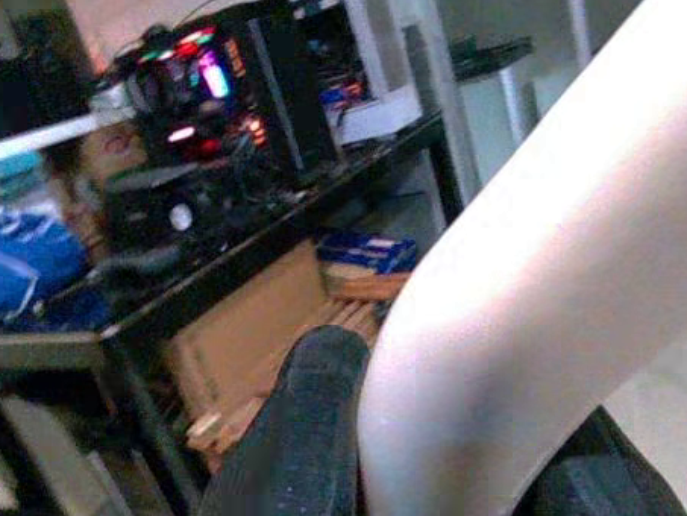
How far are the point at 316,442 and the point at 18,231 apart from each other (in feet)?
4.185

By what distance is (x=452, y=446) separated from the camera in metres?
0.060

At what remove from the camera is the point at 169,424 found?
0.986m

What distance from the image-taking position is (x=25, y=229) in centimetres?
118.8

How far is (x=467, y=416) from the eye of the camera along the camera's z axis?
59 millimetres

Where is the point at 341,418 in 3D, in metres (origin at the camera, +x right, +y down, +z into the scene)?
(0.000, 0.017, 0.064)

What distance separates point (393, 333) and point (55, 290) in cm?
124.1

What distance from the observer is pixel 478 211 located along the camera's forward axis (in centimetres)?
6.0

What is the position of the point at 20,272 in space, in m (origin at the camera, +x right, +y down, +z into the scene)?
(-0.579, 0.027, 1.129)

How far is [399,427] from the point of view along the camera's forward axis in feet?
0.202

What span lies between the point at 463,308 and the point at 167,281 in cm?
102.3

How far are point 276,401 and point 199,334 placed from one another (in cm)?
100.4

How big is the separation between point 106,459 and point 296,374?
127.0 centimetres

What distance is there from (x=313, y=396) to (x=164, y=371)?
0.971 meters

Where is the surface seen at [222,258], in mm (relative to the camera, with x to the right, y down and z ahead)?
(-210, 2, 1081)

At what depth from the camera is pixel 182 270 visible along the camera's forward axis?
1060 millimetres

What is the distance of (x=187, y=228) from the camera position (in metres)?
1.191

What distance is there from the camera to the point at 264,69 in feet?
3.918
